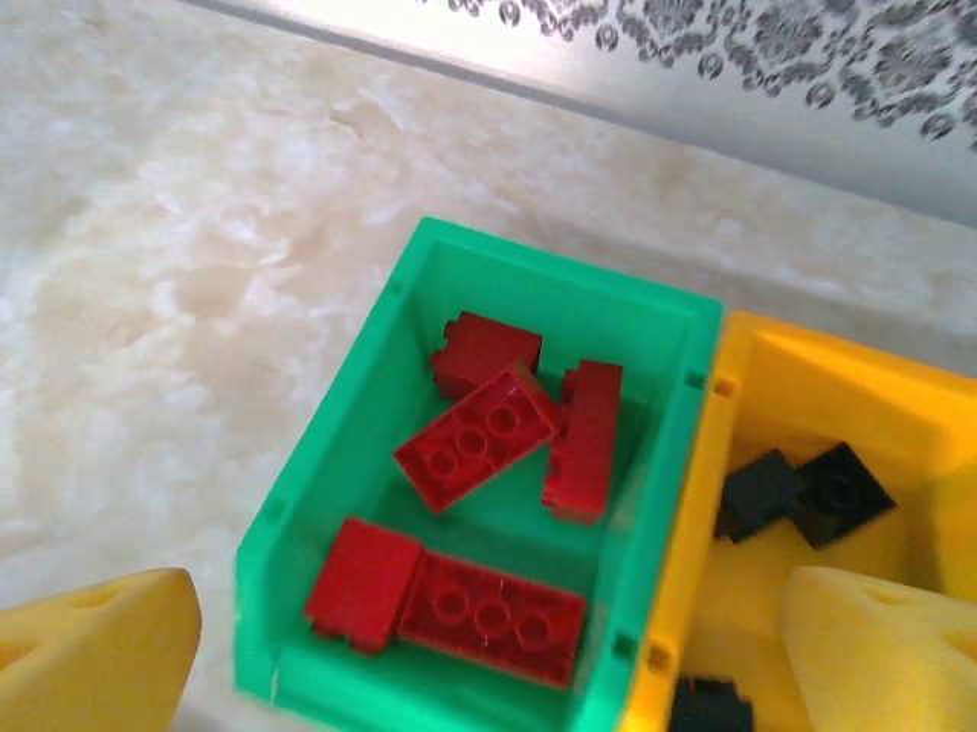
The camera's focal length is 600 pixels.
How far is the orange-yellow bin @ (695,505) displaced sideways from the gripper fingers? Report lengths in m.
right: 0.063
how much further does the gripper need to advance to be level with the orange-yellow bin @ (695,505)
Report lengths in m. Leave out the unit.
0.079
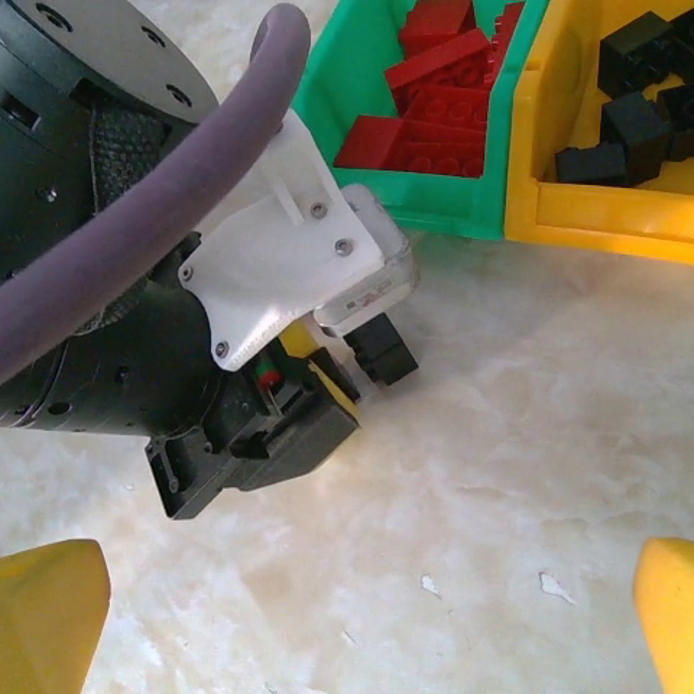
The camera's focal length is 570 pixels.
How far is the yellow bin @ (658,217) displaced sideways from the gripper fingers? Report lengths in m.
right: 0.126
how much further does the gripper need to advance to be level with the yellow bin @ (658,217)
Report lengths in m. Leave out the unit.
0.177
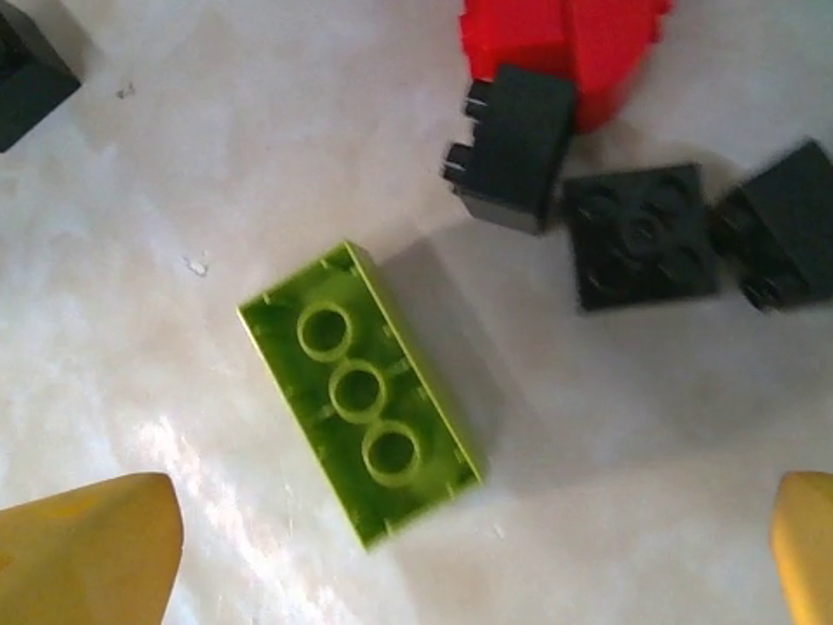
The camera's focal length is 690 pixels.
How far is the lime brick @ (360,390) displaced sideways from the gripper fingers? Report lengths in m.
left: 0.028
how much further does the gripper need to advance to be level with the lime brick @ (360,390)
Report lengths in m. Leave out the unit.
0.066
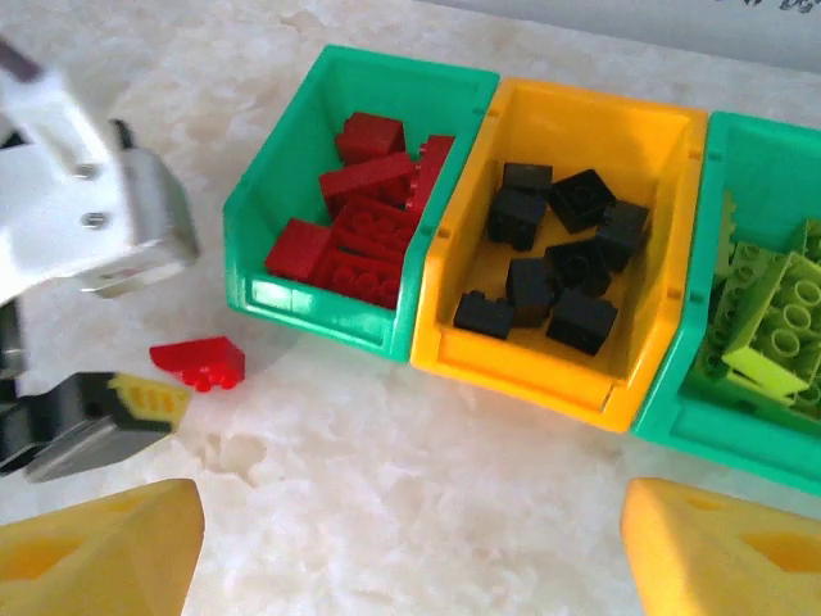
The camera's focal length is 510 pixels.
How far is the orange-yellow container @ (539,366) displaced sideways from the gripper fingers? Report lengths in m.
right: 0.067
how much further does the gripper need to advance to be level with the loose red lego
Report lengths in m. Leave out the unit.
0.186
